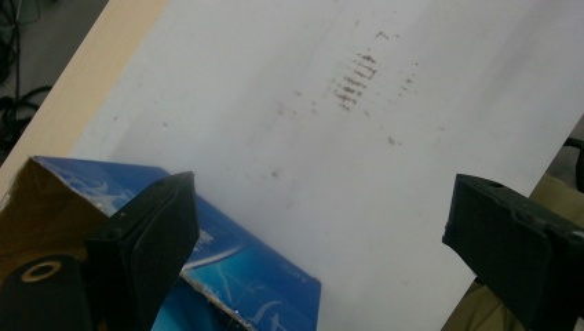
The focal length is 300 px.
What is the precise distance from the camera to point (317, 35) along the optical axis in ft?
1.202

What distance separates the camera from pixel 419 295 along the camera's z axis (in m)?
0.337

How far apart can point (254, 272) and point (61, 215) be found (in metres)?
0.186

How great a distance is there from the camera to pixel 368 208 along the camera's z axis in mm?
348

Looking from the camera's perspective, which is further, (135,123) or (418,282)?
(135,123)

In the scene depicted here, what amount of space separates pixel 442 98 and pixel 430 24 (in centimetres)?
9.2

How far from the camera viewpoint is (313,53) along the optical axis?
1.199 ft

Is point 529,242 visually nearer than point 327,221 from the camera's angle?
Yes

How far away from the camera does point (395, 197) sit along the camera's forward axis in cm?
34.6

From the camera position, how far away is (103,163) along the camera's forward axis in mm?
274

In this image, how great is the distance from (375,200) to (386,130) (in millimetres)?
84

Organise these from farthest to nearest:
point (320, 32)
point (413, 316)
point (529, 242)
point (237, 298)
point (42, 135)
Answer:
1. point (42, 135)
2. point (320, 32)
3. point (413, 316)
4. point (237, 298)
5. point (529, 242)

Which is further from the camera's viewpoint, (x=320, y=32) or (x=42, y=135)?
(x=42, y=135)

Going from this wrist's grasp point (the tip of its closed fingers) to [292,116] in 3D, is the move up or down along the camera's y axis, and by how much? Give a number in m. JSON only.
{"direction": "up", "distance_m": 0.065}

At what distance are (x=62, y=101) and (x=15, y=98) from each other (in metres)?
0.999

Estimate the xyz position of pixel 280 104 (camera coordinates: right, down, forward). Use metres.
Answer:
(-0.013, -0.074, 0.365)

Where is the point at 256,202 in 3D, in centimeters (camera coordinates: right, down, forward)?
(-4.1, 4.5, 36.0)

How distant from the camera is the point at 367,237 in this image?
0.346 meters

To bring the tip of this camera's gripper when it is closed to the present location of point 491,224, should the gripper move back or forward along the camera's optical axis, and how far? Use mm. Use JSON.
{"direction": "back", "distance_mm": 35}

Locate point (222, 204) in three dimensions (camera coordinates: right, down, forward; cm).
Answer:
(-8.3, 4.8, 36.4)

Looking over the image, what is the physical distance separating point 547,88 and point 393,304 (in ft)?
0.993

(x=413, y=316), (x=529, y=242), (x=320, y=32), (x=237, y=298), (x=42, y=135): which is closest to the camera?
(x=529, y=242)

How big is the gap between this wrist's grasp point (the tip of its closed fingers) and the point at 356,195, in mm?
248

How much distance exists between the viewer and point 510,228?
70mm

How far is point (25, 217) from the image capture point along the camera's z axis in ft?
0.784

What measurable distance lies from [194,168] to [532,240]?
35.1 centimetres

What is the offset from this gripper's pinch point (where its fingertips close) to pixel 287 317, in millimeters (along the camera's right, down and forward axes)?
(-14, 109, 112)
